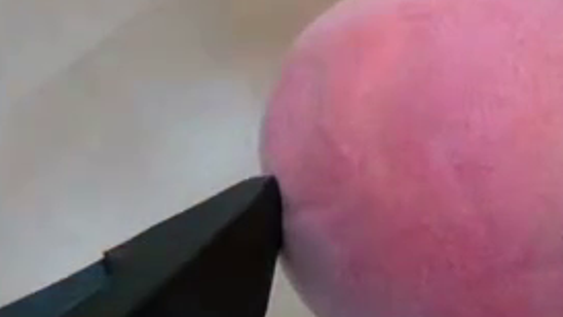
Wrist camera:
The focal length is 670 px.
The spot at (109, 7) is it farther from camera than the pink ball at (477, 175)?
A. Yes
B. No
-> A. Yes
Taking depth into account, what's the distance between the pink ball at (477, 175) and the spot at (274, 71)?
A. 65 millimeters
B. 128 millimeters
-> A. 65 millimeters
Tell me if the spot at (33, 101) is beyond 66 millimeters from the camera.
A. No
B. Yes
-> B. Yes
